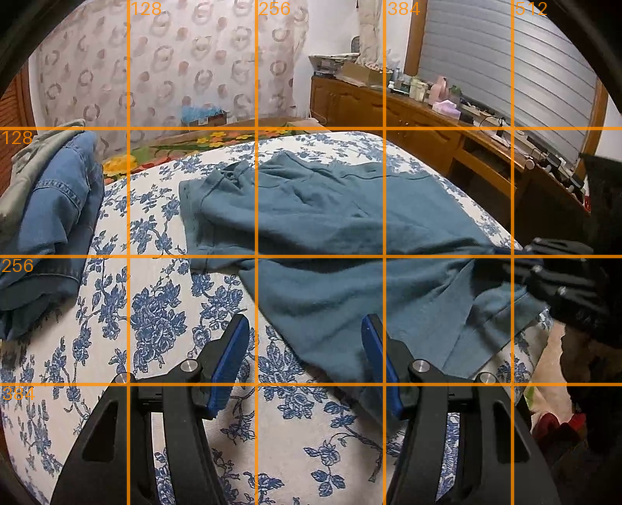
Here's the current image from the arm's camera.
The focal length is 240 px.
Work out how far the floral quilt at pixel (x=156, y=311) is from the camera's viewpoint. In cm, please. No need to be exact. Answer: 15 cm
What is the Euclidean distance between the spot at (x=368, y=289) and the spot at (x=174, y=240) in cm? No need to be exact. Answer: 17 cm
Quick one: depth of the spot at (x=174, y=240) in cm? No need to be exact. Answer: 20 cm
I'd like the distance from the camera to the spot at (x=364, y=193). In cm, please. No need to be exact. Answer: 26 cm
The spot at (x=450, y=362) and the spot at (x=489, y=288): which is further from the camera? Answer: The spot at (x=489, y=288)
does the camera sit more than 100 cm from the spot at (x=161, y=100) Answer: Yes
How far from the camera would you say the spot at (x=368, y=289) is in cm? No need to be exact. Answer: 17 cm
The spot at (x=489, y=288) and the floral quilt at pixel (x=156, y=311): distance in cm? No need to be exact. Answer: 28 cm
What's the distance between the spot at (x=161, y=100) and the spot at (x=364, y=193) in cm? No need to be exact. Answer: 199 cm
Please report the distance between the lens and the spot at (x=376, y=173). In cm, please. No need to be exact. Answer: 29 cm
